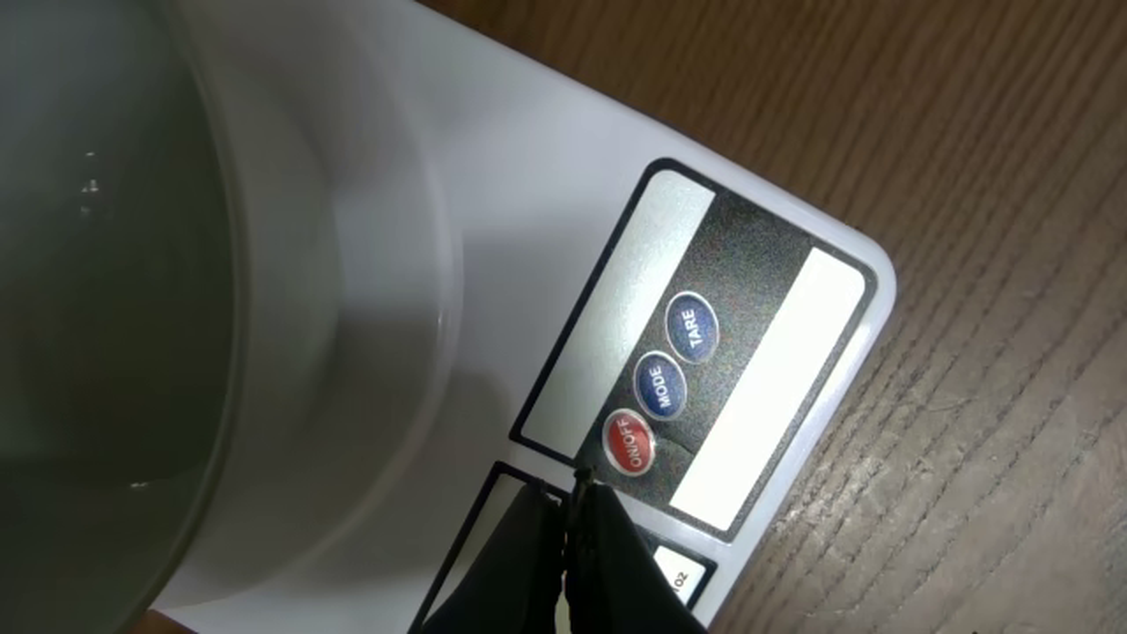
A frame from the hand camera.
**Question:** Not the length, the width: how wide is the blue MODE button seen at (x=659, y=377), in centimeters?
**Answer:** 1.1 centimeters

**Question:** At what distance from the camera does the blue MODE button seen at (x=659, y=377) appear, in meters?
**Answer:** 0.124 meters

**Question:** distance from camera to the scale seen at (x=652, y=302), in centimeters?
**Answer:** 12.1 centimeters

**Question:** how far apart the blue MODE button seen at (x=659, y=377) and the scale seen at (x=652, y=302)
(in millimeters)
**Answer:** 17 millimeters

